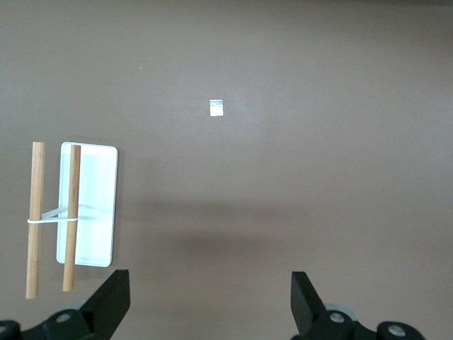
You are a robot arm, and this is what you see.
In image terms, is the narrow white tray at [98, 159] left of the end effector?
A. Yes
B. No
A. Yes
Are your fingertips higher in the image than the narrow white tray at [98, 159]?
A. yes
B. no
B. no
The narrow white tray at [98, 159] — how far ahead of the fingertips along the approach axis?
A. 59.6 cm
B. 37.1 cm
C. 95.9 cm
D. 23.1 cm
B. 37.1 cm
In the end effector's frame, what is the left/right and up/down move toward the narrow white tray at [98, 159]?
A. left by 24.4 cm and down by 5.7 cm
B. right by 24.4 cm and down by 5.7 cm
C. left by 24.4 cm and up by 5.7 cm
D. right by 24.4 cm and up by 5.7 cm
C. left by 24.4 cm and up by 5.7 cm
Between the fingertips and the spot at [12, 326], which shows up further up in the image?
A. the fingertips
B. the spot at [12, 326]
A. the fingertips
